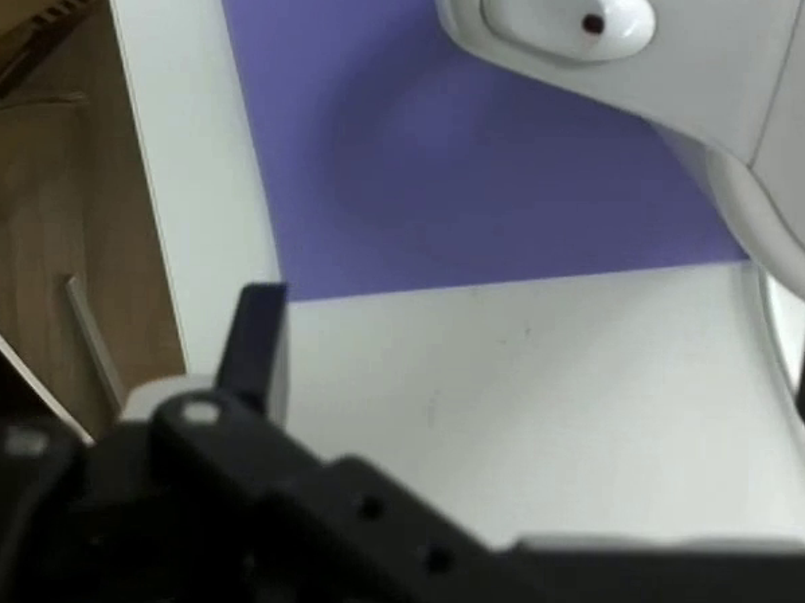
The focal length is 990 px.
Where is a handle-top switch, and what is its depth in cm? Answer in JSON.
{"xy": [557, 8], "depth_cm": 20.3}
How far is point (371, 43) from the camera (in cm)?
38.3
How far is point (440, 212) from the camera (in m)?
0.406
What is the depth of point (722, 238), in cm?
40.0
